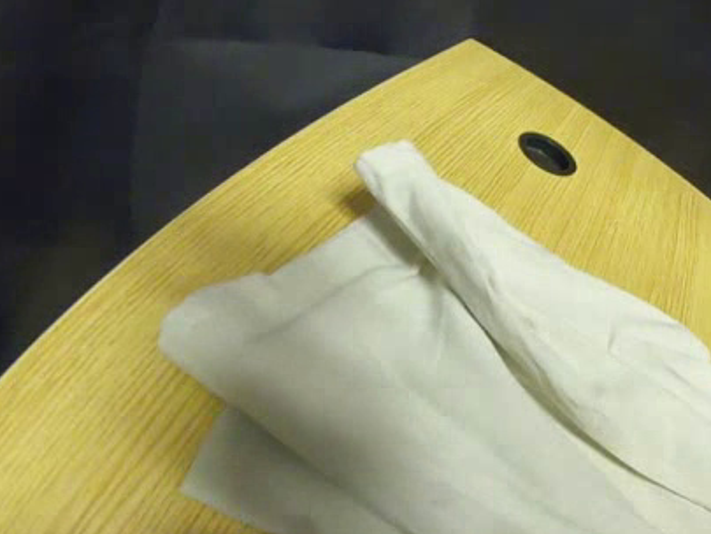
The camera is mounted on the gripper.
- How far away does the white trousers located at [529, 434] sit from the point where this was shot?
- Roughly 213 mm.
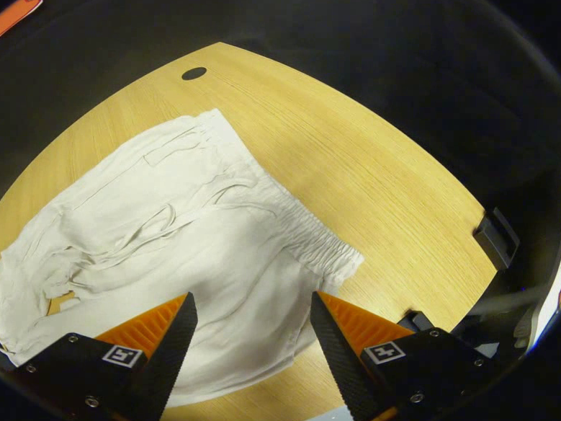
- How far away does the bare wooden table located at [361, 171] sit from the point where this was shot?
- Roughly 252 mm.
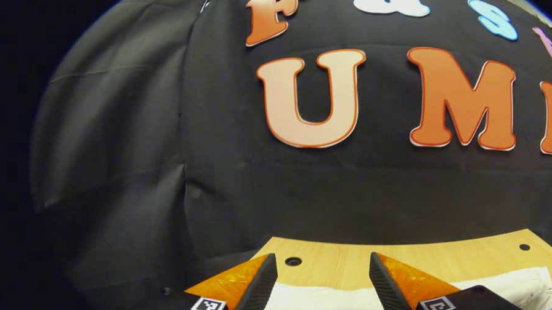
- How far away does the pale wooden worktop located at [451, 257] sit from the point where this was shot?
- Roughly 383 mm.
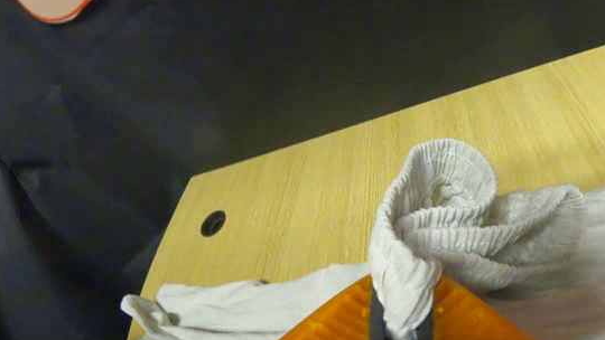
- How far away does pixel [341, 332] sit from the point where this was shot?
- Roughly 101 mm.
